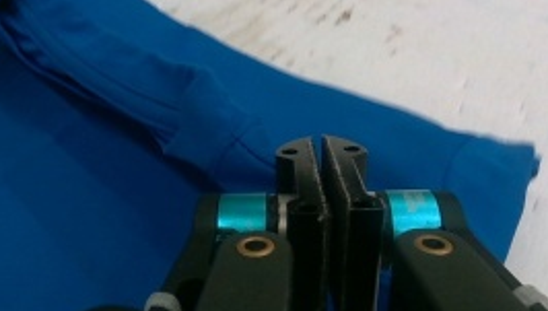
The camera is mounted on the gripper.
point (472, 54) further than 13cm from cam
(yes/no) Yes.
From this vantage point, how far off is point (487, 244)? 15.9cm.
I want to know how far point (293, 209) is from the camera. 8.6cm.
ok so point (227, 206) and point (237, 17), which one is further away from the camera in this shot Point (237, 17).
Please verify whether the lens is less than 40cm from point (124, 97). (yes/no) Yes.
Guess how far point (116, 165) is from the lens. 19.8cm.
Now find how far point (237, 17) is from point (116, 165). 13.0cm.
